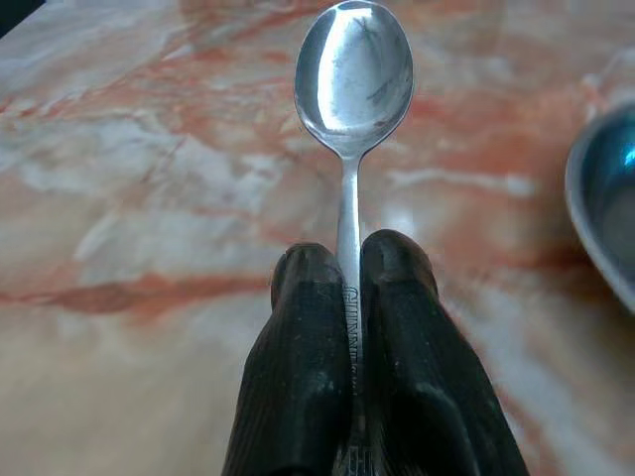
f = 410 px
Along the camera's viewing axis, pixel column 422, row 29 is 33.8 cm out.
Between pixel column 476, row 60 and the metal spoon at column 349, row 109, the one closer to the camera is the metal spoon at column 349, row 109.
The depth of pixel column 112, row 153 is 23.9 cm.
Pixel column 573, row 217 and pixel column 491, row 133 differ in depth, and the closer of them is pixel column 573, row 217.
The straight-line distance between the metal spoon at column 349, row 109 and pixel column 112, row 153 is 16.8 cm.
